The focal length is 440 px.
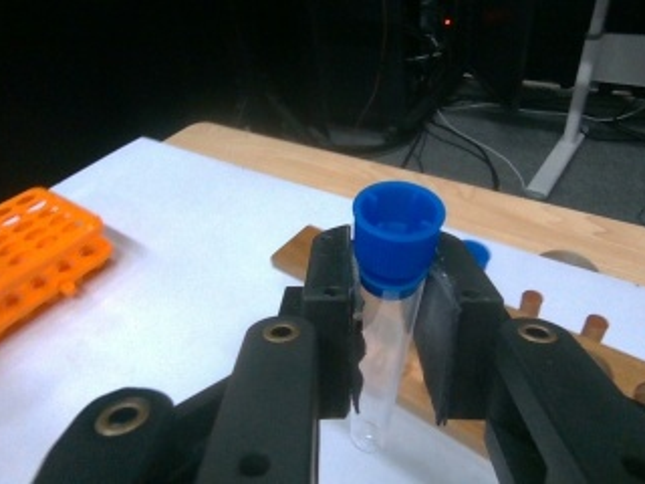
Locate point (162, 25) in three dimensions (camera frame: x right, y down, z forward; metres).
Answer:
(-0.469, -0.638, 1.300)

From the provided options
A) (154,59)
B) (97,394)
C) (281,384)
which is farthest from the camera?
(154,59)

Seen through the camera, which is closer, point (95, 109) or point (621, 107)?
point (95, 109)

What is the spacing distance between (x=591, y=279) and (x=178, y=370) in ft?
1.01

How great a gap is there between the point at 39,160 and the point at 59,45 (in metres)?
0.27

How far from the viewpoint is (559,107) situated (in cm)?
181.5

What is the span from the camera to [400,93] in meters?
1.58

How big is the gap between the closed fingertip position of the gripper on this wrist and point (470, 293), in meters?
0.04

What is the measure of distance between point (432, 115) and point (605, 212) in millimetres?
846

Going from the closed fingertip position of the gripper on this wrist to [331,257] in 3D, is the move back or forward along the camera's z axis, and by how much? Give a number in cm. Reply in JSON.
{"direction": "back", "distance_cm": 2.7}

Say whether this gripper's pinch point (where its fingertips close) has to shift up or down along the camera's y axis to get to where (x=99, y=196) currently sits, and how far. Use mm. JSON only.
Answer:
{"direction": "up", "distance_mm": 59}

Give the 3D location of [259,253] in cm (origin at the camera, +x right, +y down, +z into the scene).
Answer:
(-5.6, 1.0, 39.5)

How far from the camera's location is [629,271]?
34.1 cm

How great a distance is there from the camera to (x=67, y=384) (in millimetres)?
316

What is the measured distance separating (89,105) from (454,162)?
1190 millimetres

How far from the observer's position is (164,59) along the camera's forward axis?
1333mm

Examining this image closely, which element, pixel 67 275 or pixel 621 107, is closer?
pixel 67 275

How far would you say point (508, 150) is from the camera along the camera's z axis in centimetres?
162.5

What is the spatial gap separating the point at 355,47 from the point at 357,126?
28.9 cm

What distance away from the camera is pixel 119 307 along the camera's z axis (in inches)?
14.47

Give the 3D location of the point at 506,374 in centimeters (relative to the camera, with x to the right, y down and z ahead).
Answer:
(2.8, 2.0, 6.5)

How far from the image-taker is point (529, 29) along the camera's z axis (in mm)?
1365

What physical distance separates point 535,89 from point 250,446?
2286 millimetres

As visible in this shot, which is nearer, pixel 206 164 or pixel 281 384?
pixel 281 384

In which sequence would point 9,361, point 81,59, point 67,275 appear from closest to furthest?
point 9,361 < point 67,275 < point 81,59

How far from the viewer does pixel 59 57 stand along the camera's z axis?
1040mm

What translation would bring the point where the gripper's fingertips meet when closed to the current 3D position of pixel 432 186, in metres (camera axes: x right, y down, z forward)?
(0.105, -0.066, 0.356)
